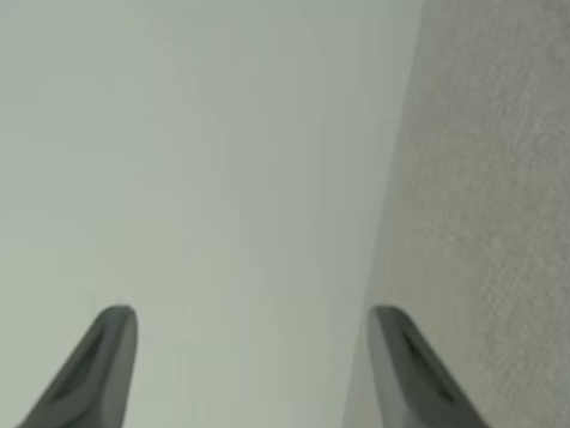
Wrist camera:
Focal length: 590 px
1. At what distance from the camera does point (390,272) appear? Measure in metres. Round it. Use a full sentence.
Measured from the camera, point (390,272) is 0.38 m away.
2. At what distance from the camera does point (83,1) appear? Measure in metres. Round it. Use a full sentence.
Measured from the camera, point (83,1) is 0.56 m away.
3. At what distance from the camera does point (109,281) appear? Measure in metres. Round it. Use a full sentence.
Measured from the camera, point (109,281) is 0.70 m away.
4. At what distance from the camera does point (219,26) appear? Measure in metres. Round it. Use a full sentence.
Measured from the camera, point (219,26) is 0.58 m away.
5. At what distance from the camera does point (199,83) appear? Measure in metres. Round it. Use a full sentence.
Measured from the camera, point (199,83) is 0.61 m away.
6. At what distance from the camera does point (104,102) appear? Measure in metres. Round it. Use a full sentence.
Measured from the camera, point (104,102) is 0.61 m away.
